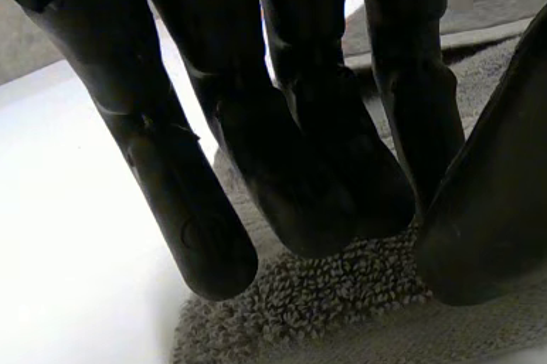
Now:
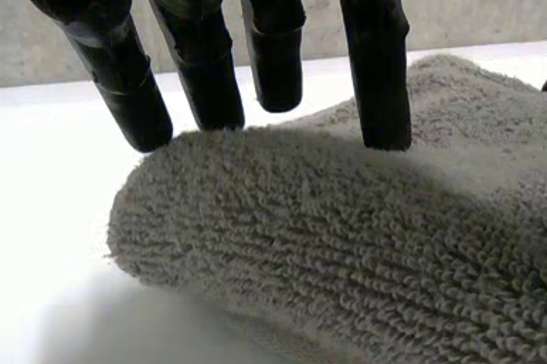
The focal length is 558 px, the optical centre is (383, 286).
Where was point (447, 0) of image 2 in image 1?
out of view
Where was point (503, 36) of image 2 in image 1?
out of view
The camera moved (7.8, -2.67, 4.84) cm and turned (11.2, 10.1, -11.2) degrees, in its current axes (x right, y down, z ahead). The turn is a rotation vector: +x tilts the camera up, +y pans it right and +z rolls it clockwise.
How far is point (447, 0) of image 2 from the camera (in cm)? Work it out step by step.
Same point in image 1: out of view, so can't triangulate
Depth ≈ 77.4 cm
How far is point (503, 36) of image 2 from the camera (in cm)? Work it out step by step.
Same point in image 1: out of view, so can't triangulate
Depth ≈ 84.3 cm
